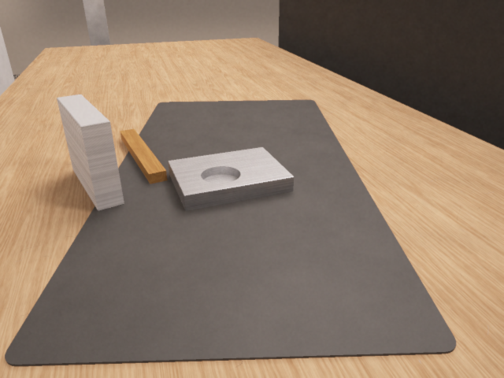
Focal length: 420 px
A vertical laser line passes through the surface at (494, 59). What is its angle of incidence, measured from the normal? ~90 degrees
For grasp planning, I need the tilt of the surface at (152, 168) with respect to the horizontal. ~1 degree
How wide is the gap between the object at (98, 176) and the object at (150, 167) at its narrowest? ~4 cm
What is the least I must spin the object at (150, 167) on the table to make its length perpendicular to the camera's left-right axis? ~27 degrees
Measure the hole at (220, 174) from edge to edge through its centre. ~5 cm
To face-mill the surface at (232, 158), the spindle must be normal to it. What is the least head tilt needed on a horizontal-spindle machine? ~90 degrees
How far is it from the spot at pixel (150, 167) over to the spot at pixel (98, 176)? ~9 cm
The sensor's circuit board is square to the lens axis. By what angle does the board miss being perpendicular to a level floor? ~28 degrees
